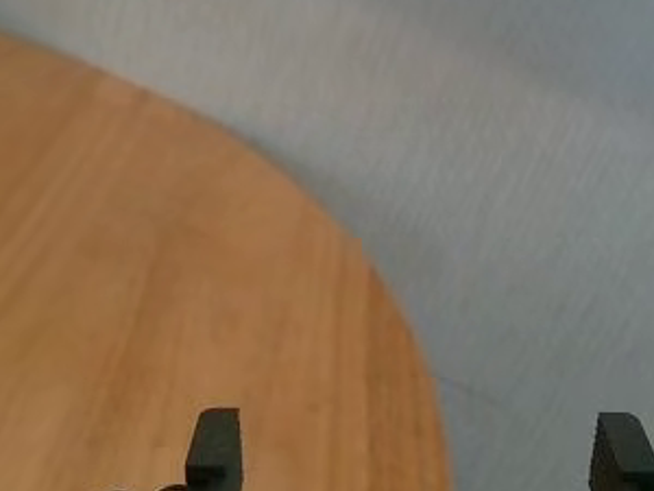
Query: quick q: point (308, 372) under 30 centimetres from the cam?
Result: No
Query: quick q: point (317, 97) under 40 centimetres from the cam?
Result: No
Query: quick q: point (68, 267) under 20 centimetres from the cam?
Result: No
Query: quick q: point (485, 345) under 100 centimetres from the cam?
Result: Yes
